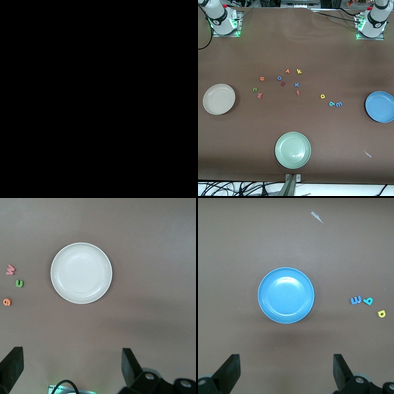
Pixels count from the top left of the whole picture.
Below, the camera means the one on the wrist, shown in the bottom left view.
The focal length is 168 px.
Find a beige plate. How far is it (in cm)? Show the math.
Position in the image: (81, 272)
Opposite edges: (50, 273), (112, 273)
Size in the image = 112 - 50 = 62 px
True size ≈ 20.0 cm
Depth = focal length · true size / size in the image = 168 · 20.0 / 62 = 54.2 cm
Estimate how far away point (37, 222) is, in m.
0.53
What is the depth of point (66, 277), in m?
0.56
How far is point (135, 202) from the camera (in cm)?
50.8
